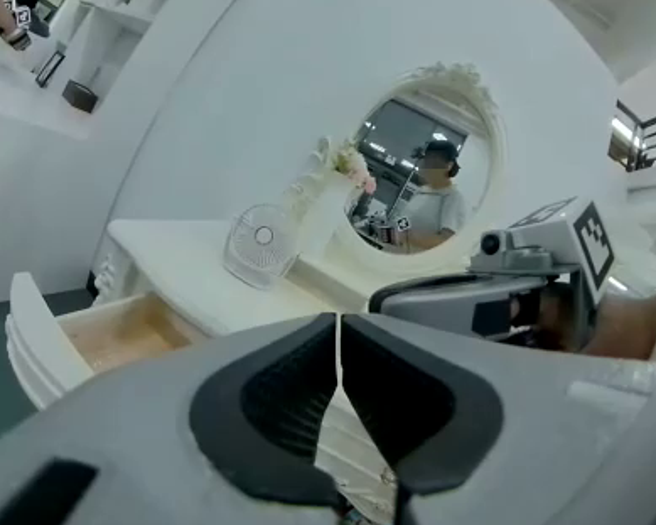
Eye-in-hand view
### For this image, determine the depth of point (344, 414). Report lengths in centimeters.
around 40.1 cm

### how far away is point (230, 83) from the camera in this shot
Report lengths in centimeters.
around 77.0 cm

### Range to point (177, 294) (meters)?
around 0.406 m

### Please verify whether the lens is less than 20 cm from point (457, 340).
yes

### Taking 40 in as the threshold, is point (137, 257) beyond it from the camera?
no

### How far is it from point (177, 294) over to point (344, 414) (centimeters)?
around 32.9 cm

